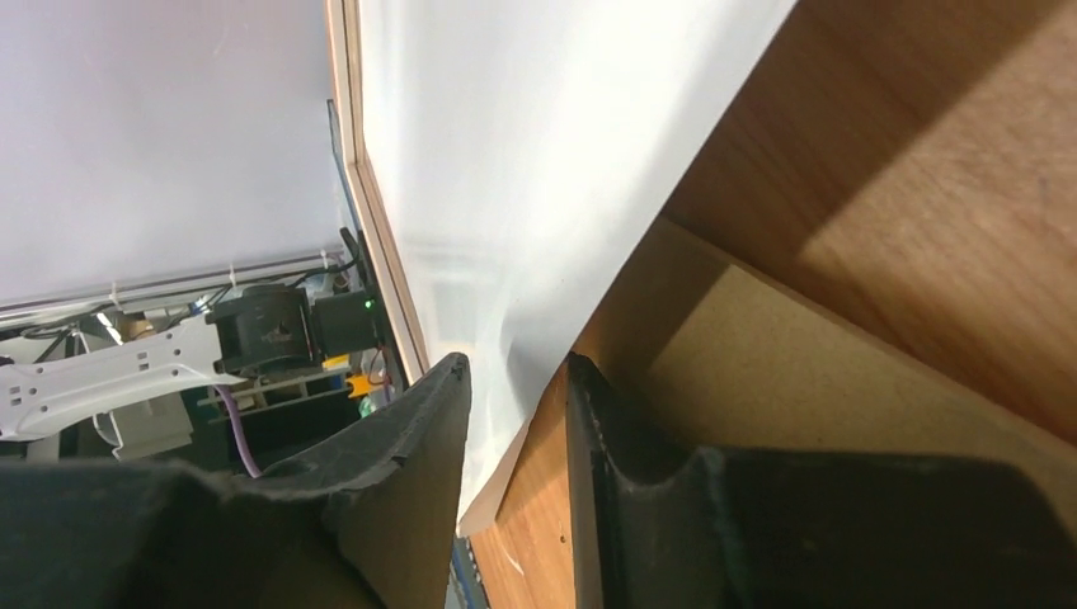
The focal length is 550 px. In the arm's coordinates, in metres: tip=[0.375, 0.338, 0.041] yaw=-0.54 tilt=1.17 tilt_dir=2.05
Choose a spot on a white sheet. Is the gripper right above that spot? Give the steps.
White sheet: at (544, 104)
Going straight down, the gripper lands at: (545, 359)
Gap right in the picture ≈ -0.006 m
Gap up in the picture ≈ 0.068 m
Picture right, in the arm's axes = (cos(yaw), sin(yaw)) = (cos(-0.54), sin(-0.54)) = (0.858, -0.514)
Picture up, in the arm's axes = (-sin(yaw), cos(yaw)) = (0.514, 0.858)
Move = gap right · picture right + gap up · picture up = -0.006 · (0.858, -0.514) + 0.068 · (0.514, 0.858) = (0.030, 0.061) m
New position = tip + move = (0.375, 0.338) + (0.030, 0.061) = (0.405, 0.399) m
Length of the move = √(0.030² + 0.061²) = 0.068 m
Lined up (within 0.02 m)? 0.068 ≥ 0.02, so no
